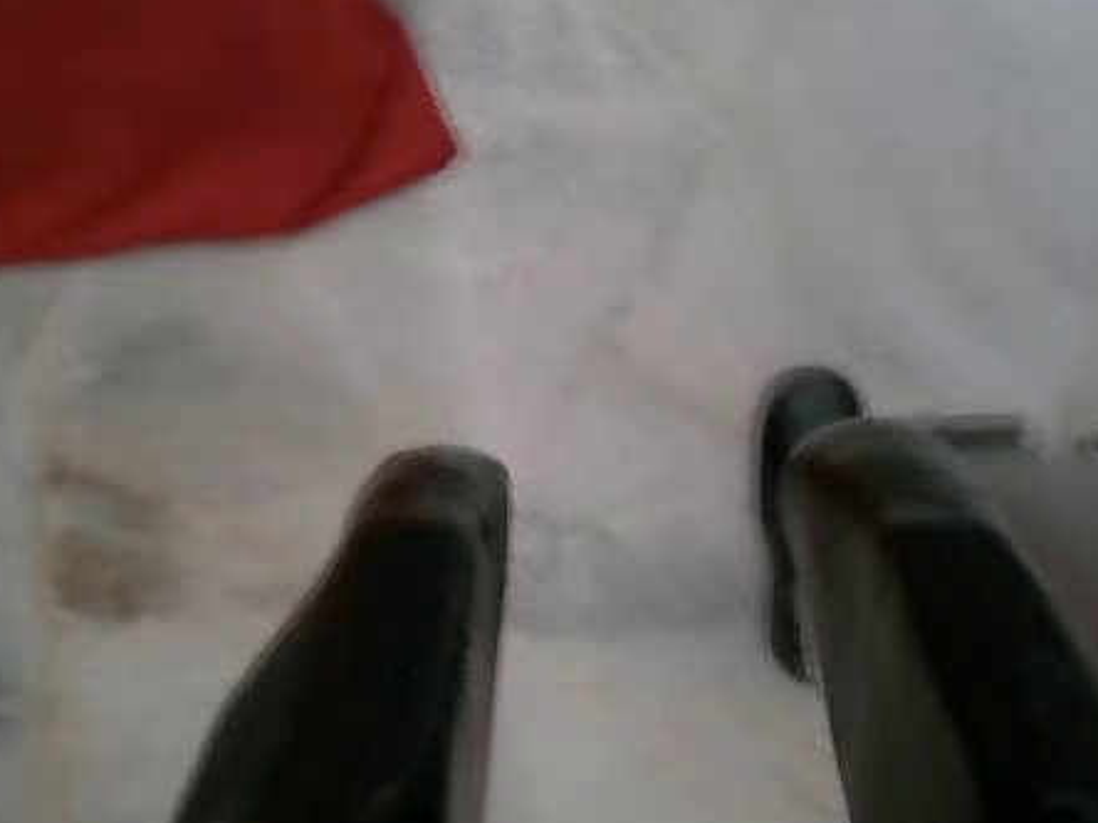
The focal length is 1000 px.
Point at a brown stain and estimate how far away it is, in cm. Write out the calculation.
Location: (112, 567)
Endpoints: (106, 475), (114, 623)
Apparent span = √((114 − 106)² + (623 − 475)²) = 148 px
Physical span ≈ 9.7 cm
Distance from the camera = focal length × physical span ÷ apparent span = 1000 × 9.7 ÷ 148 = 65.5 cm
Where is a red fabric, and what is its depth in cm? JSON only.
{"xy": [211, 53], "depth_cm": 49.0}
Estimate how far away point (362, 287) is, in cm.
62.1
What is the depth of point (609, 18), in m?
0.603
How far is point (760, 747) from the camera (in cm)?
64.5
